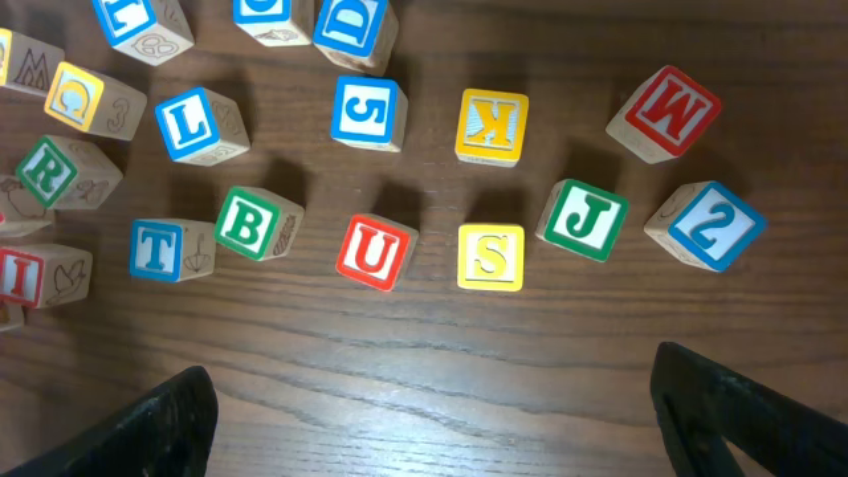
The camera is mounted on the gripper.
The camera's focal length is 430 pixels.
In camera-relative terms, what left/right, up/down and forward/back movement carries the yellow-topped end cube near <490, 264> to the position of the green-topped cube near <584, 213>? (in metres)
right 0.041 m, then up 0.023 m, then back 0.008 m
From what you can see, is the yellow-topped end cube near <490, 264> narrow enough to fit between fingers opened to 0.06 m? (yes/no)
yes
